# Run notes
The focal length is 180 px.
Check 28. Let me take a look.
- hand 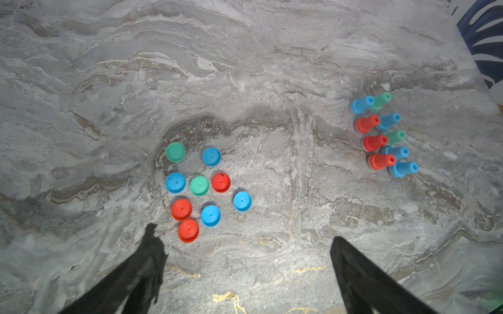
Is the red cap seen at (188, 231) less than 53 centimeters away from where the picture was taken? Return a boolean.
True
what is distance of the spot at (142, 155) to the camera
24.3 centimeters.
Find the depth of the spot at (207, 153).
The camera is 25.4 centimeters from the spot at (207, 153).
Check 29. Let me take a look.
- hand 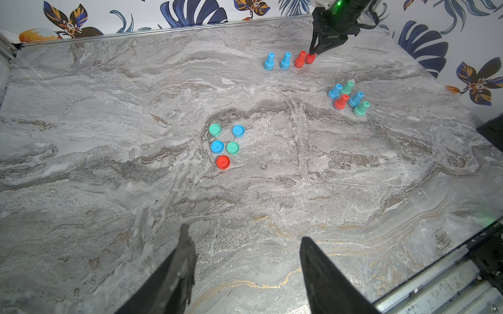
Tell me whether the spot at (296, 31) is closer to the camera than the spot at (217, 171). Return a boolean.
False
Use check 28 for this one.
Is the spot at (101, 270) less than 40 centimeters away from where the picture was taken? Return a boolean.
True
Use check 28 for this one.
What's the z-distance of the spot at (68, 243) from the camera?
The spot at (68, 243) sits about 20.8 centimeters away.
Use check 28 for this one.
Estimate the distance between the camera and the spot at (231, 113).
28.1 centimeters.
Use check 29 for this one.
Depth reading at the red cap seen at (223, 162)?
34.7 centimeters or so.
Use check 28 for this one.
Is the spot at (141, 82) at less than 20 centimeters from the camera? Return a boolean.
False
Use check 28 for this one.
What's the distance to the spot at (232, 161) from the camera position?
Roughly 26.5 centimeters from the viewpoint.
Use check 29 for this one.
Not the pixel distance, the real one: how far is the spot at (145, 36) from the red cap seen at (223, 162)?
The distance is about 43.7 centimeters.
